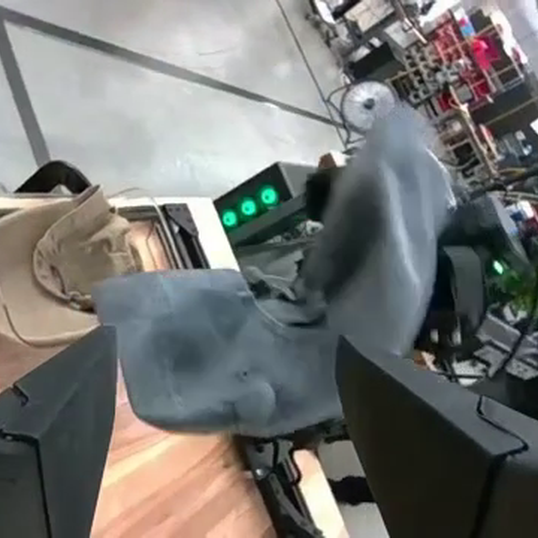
- How far are the pincers' tips from the hat at pixel (x=320, y=323)?
[A] 12.3 cm
[B] 7.8 cm
- [A] 12.3 cm
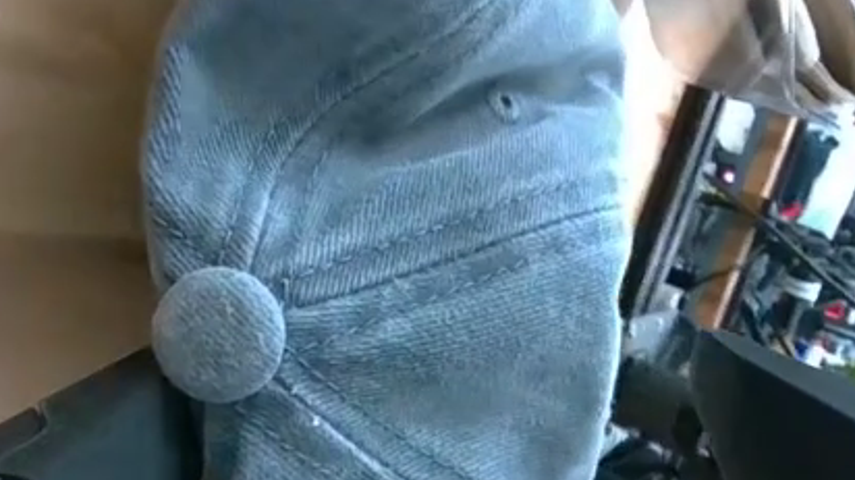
- How far are the pincers' tips from the top button?
[A] 13.1 cm
[B] 4.6 cm
[C] 6.5 cm
[D] 9.2 cm
- [B] 4.6 cm
